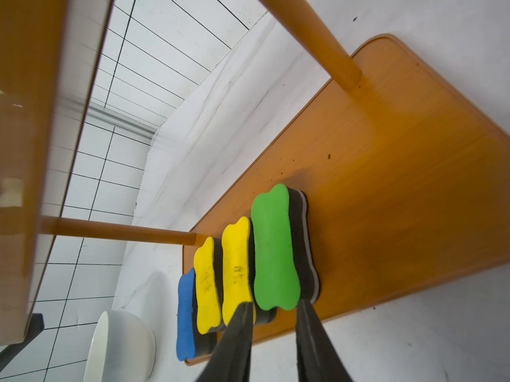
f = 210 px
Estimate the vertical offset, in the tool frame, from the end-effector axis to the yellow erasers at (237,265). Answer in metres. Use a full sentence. For the arm to point straight at the yellow erasers at (237,265), its up/down shift in the gripper's own frame is 0.030 metres down.
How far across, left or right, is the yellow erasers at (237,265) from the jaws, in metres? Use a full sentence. For the fingers to line up with the yellow erasers at (237,265), the hand should shift 0.029 metres left.
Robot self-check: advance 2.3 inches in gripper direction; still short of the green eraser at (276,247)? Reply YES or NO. NO.
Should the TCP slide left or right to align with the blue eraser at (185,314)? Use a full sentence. To reach the blue eraser at (185,314), the hand has to go left.
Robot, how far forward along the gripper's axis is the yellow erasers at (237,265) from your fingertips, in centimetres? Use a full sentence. Along the gripper's pointing direction, the yellow erasers at (237,265) lies ahead of the fingertips by 5.8 centimetres.
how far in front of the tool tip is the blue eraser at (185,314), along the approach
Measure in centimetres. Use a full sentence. Projected onto the approach axis, the distance from the fingertips to the blue eraser at (185,314) comes to 6.8 centimetres.
